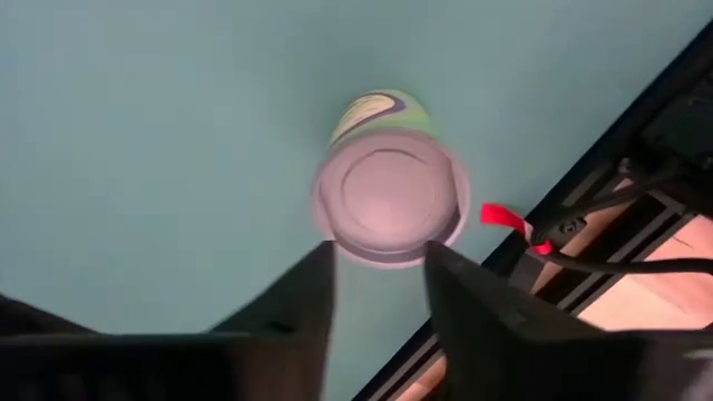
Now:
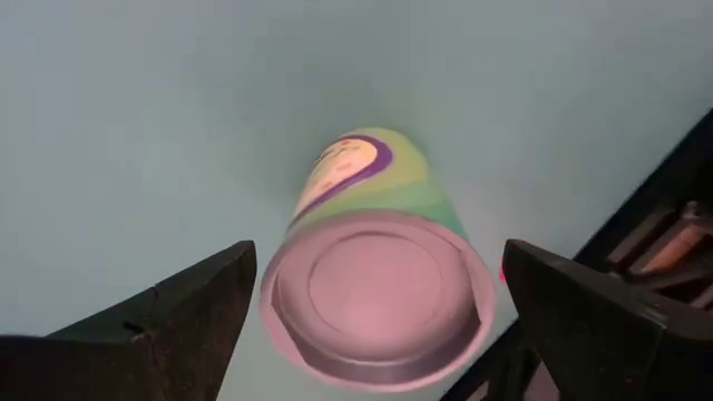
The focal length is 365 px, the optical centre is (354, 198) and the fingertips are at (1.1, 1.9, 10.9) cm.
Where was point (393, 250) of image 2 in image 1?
[401, 163]
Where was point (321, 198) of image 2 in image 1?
[354, 127]
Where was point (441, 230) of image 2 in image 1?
[437, 144]
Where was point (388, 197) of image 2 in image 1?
[402, 124]
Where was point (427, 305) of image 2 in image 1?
[424, 207]
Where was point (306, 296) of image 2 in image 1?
[341, 201]
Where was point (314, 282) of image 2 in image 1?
[346, 188]
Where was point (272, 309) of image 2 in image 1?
[318, 207]
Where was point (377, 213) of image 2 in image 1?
[393, 131]
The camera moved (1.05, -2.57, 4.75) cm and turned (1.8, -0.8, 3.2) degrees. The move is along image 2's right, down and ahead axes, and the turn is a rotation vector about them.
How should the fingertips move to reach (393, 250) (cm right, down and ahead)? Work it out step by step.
In image 1: (401, 163)
Lens distortion: small
Corrected for the turn = (401, 163) rotated by (-1.8, 0.8, -3.2) degrees = (404, 172)
Disparity in y = 172 − 250 = -78 px
Pixels from centre = 172 − 198 = -26 px
Depth = (focal length × move down − pixels from centre × move ahead) / disparity = (365 × (-2.57) − (-26) × 4.75) / (-78) = (-938.05 − (-123.5)) / (-78) = -814.55 / (-78) = 10.4 cm
Right of the camera = (x − centre x) × depth / focal length = (393 − 354) × 10.4 / 365 = 1.1 cm
Down from the camera = (y − centre y) × depth / focal length = (250 − 198) × 10.4 / 365 = 1.5 cm
Offset = (right, down, depth) − fingertips = (1.1, 1.5, 10.4) − (1.1, 1.9, 10.9) = (0.0, -0.4, -0.5) cm
Between the fingers? yes
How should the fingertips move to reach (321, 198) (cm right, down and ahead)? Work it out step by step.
In image 1: (354, 127)
Lens distortion: small
Corrected for the turn = (354, 127) rotated by (-1.8, 0.8, -3.2) degrees = (355, 139)
Disparity in y = 139 − 198 = -59 px
Pixels from centre = 139 − 198 = -59 px
Depth = (focal length × move down − pixels from centre × move ahead) / disparity = (365 × (-2.57) − (-59) × 4.75) / (-59) = (-938.05 − (-280.25)) / (-59) = -657.8 / (-59) = 11.1 cm
Right of the camera = (x − centre x) × depth / focal length = (321 − 354) × 11.1 / 365 = -1.0 cm
Down from the camera = (y − centre y) × depth / focal length = (198 − 198) × 11.1 / 365 = 0.0 cm
Offset = (right, down, depth) − fingertips = (-1.0, 0.0, 11.1) − (1.1, 1.9, 10.9) = (-2.1, -1.9, 0.2) cm
Between the fingers? maybe
